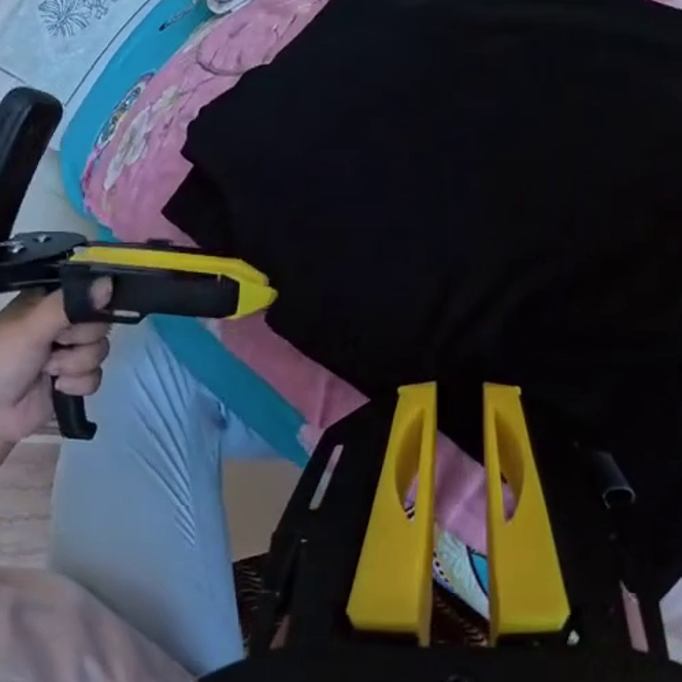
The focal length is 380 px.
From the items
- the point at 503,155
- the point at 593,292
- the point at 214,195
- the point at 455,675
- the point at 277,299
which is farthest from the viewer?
the point at 214,195

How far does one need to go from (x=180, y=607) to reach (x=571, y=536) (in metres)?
0.284

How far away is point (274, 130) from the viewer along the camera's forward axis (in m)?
0.232

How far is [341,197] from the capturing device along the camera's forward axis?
0.643ft

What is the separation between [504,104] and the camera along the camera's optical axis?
0.157 meters

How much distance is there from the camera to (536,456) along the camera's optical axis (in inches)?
3.07

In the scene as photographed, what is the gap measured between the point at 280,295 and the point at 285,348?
0.031 metres

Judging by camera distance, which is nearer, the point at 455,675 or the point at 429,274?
the point at 455,675

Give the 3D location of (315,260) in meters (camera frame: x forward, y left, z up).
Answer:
(0.200, 0.014, 0.041)

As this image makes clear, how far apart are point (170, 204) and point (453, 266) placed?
9.51 inches

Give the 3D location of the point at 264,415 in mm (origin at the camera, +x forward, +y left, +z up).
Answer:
(285, 58, -53)

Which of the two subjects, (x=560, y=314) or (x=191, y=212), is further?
(x=191, y=212)

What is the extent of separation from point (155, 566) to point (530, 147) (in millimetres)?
343

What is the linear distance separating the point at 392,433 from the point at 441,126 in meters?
0.155

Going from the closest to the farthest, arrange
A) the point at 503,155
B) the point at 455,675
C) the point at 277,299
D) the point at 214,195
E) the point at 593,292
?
the point at 455,675 → the point at 593,292 → the point at 503,155 → the point at 277,299 → the point at 214,195

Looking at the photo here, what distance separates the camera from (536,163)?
14.4cm

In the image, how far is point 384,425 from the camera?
3.92 inches

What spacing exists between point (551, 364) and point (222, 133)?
258mm

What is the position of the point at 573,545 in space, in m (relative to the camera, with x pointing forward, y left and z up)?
(0.056, -0.042, -0.039)

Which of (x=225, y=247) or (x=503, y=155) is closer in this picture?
(x=503, y=155)

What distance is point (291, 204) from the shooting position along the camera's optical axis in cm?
21.4

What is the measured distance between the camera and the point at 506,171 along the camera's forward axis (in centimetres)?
15.1

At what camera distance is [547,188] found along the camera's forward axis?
0.140 metres
